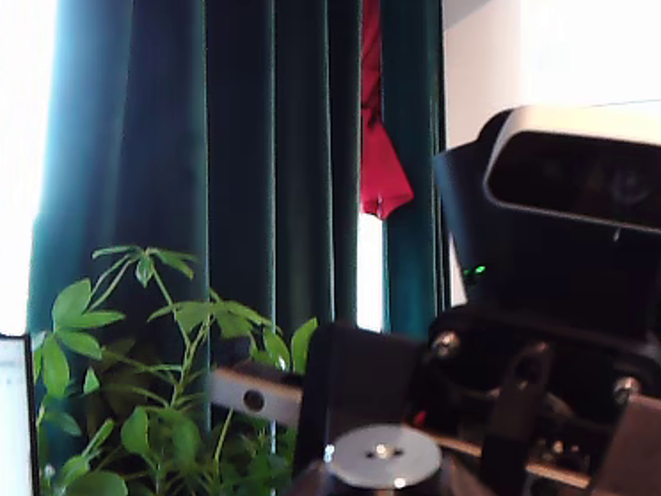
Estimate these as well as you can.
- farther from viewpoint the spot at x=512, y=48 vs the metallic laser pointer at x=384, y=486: The spot at x=512, y=48.
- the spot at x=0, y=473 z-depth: 0.6 m.
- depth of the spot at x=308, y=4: 1.5 m.
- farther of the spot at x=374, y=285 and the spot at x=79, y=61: The spot at x=374, y=285.
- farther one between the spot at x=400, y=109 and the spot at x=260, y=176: The spot at x=400, y=109.
